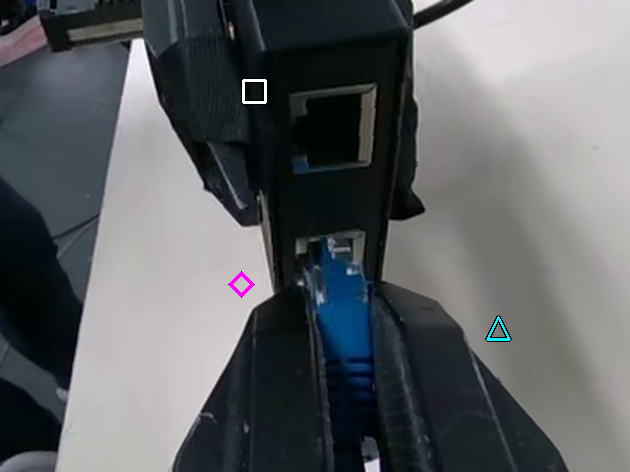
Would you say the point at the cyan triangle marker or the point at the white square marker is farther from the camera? The more distant is the point at the cyan triangle marker.
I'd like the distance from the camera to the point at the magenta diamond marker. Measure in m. Its depth is about 0.245 m.
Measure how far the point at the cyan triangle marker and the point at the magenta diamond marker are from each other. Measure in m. Roughly 0.092 m in a straight line.
